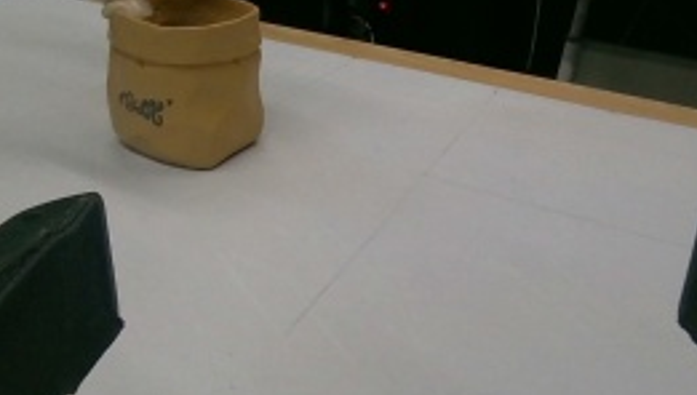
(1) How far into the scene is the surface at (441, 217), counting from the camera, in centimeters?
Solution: The depth is 28.0 cm.
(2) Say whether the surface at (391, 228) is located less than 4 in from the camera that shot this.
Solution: No.
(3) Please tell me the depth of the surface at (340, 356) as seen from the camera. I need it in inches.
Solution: Close to 8.0 in.
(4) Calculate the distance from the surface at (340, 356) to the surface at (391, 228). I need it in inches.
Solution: About 3.2 in, straight-line.
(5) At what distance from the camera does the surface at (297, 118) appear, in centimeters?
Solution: Around 37.0 cm.
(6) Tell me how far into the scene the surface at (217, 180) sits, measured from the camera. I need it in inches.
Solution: Around 11.9 in.
